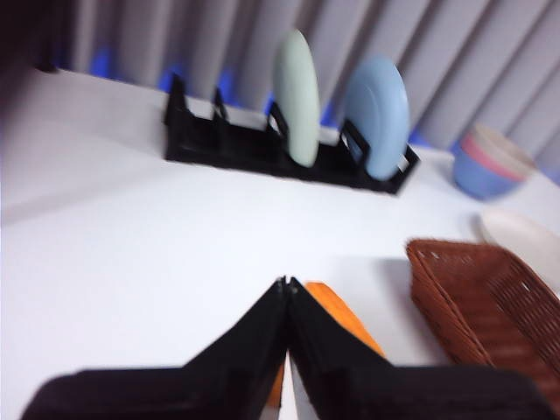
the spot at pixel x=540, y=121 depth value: 101.0 cm
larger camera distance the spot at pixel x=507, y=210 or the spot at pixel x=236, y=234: the spot at pixel x=507, y=210
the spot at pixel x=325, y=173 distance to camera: 62.8 cm
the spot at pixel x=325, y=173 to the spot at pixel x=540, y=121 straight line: 71.4 cm
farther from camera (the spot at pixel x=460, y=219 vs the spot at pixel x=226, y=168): the spot at pixel x=460, y=219
